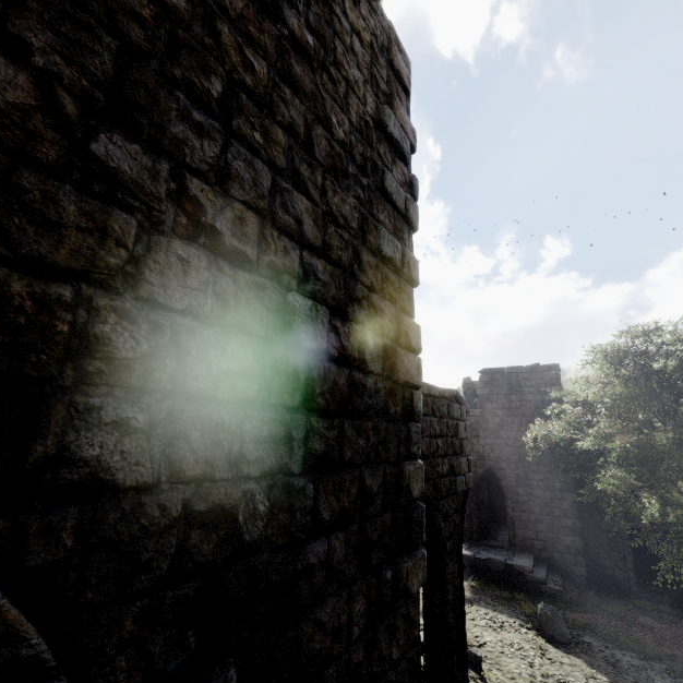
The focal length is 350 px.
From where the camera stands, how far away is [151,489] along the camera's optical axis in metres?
1.57

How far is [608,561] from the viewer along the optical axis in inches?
685

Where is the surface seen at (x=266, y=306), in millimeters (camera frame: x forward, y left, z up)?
(2284, 488, 231)

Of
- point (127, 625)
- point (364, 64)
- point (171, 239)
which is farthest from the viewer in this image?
point (364, 64)

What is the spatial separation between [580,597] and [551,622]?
6254 mm

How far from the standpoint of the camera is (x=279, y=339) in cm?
235

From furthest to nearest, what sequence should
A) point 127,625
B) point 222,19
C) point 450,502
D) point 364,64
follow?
point 450,502 > point 364,64 > point 222,19 > point 127,625

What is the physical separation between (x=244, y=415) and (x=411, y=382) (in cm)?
228

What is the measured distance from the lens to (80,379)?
1.40m

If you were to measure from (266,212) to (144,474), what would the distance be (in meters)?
1.73

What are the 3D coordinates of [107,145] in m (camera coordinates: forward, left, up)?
(1.59, 1.06, 0.89)

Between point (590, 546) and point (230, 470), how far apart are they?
2297cm

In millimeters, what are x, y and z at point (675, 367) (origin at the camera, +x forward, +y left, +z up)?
(11569, -11115, -855)

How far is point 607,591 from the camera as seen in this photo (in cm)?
1667

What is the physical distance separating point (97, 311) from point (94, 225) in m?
0.38

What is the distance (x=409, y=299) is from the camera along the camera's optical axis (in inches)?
168

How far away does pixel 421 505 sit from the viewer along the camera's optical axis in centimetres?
373

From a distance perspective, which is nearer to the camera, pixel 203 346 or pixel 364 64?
pixel 203 346

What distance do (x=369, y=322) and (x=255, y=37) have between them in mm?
2354

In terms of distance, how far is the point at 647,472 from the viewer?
32.6ft

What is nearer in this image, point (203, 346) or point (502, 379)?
point (203, 346)

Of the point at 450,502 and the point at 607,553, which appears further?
the point at 607,553

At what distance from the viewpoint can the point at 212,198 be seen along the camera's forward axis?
202 cm
